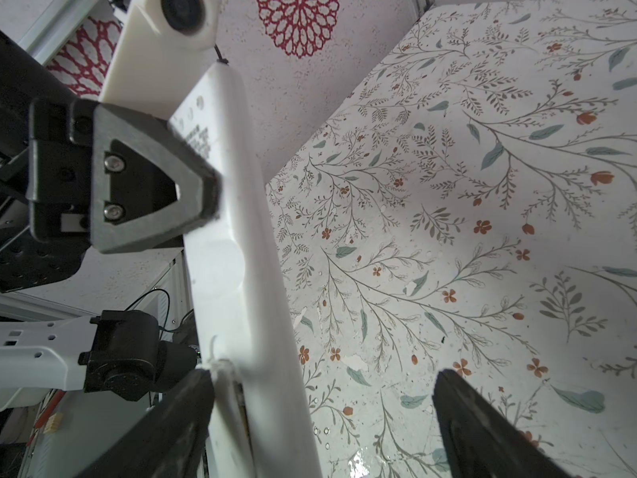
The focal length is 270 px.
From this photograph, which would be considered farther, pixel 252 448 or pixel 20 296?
pixel 20 296

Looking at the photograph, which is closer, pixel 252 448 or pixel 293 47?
pixel 252 448

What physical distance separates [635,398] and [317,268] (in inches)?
12.04

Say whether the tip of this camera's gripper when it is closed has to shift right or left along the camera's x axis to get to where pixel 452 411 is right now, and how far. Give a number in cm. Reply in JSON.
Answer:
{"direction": "right", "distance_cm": 4.1}

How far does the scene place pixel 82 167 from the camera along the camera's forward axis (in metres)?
0.13

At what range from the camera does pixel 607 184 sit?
23.6 cm

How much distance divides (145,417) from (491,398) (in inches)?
9.83

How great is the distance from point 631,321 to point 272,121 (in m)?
0.60

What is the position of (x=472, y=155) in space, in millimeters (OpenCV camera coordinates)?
(193, -97, 327)

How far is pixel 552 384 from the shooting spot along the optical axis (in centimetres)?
20.1

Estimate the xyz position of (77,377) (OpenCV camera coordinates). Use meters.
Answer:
(-0.265, 0.142, 0.304)

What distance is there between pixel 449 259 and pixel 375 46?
551mm

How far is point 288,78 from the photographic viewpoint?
56.5cm

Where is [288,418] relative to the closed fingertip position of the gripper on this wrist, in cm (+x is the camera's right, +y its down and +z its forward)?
(-1.2, 1.1, 0.0)

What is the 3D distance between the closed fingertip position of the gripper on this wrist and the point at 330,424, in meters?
0.23

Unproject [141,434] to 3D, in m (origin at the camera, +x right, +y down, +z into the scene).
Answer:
(-0.042, 0.044, 0.066)

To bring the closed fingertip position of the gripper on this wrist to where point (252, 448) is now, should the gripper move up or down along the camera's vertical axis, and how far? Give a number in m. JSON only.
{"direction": "down", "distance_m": 0.022}

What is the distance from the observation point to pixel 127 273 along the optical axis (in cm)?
62.8

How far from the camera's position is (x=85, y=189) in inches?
5.34

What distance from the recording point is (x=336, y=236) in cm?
39.5

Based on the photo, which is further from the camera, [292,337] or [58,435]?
[58,435]

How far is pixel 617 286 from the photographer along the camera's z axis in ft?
0.67

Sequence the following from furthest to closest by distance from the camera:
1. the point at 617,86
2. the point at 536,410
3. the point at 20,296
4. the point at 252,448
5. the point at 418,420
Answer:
the point at 20,296 → the point at 617,86 → the point at 418,420 → the point at 536,410 → the point at 252,448

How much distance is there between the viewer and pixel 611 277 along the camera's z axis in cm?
20.8

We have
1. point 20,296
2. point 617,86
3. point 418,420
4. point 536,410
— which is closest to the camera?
point 536,410

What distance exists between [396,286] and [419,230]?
7.1 cm

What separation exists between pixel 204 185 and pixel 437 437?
0.851 ft
